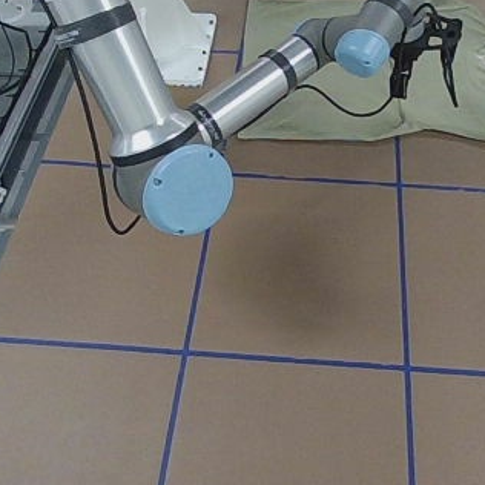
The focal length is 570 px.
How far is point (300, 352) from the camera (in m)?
1.025
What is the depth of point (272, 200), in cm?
121.6
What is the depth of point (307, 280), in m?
1.105
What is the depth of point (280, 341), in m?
1.033
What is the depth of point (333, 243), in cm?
115.3
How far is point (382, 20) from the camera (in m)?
0.863
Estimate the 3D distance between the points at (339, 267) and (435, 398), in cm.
29.4
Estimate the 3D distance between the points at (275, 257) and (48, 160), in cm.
56.8
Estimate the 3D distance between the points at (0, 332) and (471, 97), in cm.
115.2
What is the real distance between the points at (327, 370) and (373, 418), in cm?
11.0
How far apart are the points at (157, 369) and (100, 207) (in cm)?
38.1
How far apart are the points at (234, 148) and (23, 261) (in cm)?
49.6
